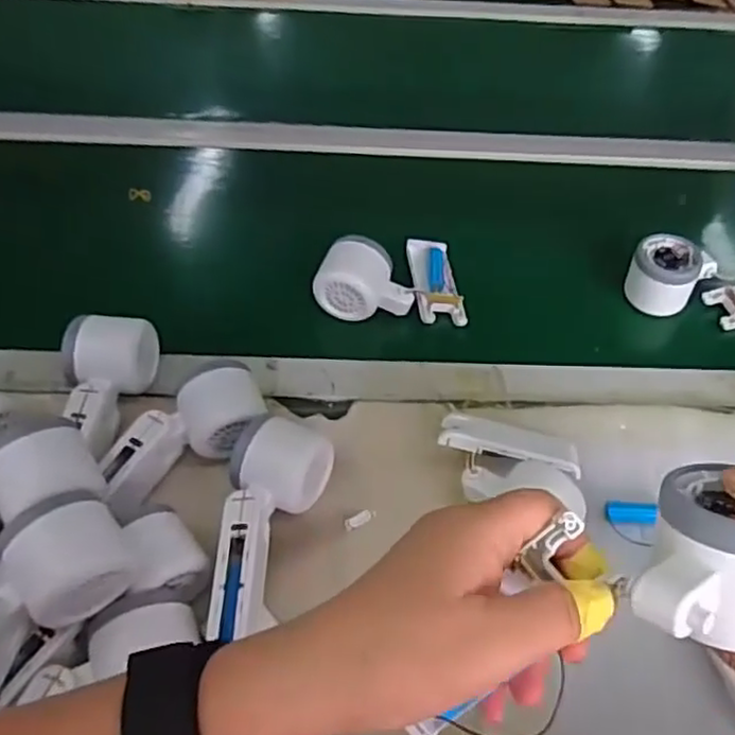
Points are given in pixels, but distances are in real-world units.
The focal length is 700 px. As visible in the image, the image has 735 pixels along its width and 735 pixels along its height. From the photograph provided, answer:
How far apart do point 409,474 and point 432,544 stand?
0.280 meters

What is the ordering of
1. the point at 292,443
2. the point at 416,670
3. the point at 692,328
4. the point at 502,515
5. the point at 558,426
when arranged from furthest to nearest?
the point at 692,328 > the point at 558,426 > the point at 292,443 > the point at 502,515 > the point at 416,670

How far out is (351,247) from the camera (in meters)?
0.602

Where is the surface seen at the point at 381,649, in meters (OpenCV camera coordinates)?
(0.005, 0.090, 0.226)

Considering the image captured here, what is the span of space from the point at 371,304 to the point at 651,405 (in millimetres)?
246

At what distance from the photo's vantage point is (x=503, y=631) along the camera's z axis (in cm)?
22.8

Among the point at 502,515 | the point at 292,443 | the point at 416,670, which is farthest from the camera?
the point at 292,443

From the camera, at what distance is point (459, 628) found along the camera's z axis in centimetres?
22.6

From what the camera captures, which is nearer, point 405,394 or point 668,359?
point 405,394

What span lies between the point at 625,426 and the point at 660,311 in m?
0.138

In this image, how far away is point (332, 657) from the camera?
0.229 metres

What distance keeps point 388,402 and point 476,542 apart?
0.322 metres

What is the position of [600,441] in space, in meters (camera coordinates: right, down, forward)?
(0.178, 0.057, 0.521)

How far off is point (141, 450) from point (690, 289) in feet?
1.541

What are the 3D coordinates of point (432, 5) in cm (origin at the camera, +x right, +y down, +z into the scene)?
(9.4, -51.9, 99.9)

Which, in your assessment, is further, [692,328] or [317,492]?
[692,328]

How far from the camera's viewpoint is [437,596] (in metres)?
0.231

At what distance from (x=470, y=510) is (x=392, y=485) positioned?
0.271m

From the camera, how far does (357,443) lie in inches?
21.30

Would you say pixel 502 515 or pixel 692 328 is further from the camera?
pixel 692 328

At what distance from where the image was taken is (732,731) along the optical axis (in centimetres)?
38.1

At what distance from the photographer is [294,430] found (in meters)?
0.476

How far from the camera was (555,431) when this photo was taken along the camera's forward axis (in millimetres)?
529
